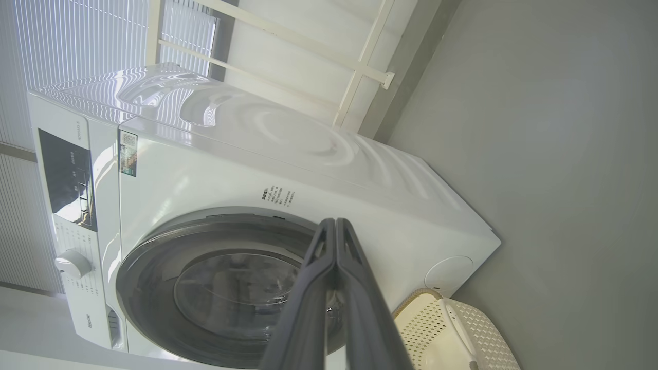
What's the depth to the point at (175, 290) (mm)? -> 485 millimeters
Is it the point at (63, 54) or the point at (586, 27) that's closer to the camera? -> the point at (586, 27)
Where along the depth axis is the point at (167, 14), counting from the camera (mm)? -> 1001 millimeters
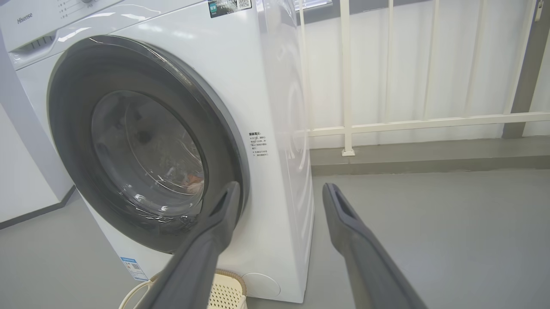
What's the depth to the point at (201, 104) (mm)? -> 327 millimeters
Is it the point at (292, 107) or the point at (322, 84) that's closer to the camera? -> the point at (292, 107)
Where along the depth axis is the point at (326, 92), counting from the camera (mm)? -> 1188 millimeters
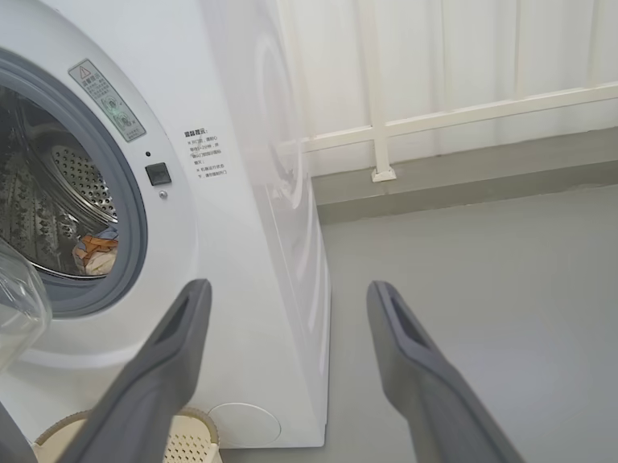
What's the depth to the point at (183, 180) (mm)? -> 391 millimeters
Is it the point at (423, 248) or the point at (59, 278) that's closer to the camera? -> the point at (59, 278)
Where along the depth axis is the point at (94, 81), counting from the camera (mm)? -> 355 millimeters
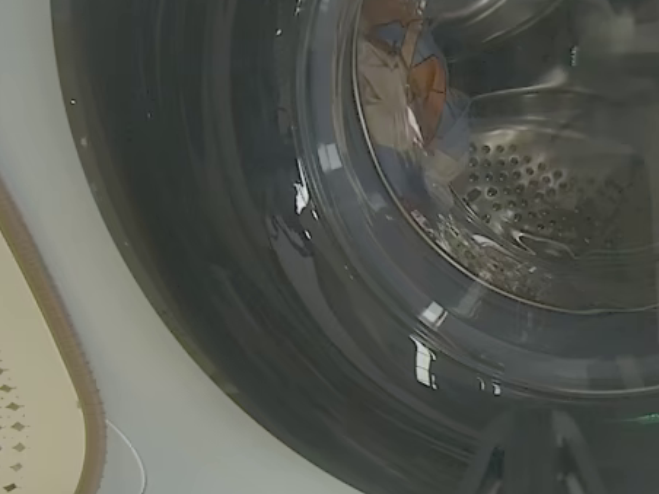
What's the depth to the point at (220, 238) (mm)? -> 392 millimeters
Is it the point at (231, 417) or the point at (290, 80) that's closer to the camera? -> the point at (290, 80)
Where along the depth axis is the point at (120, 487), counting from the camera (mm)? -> 543 millimeters
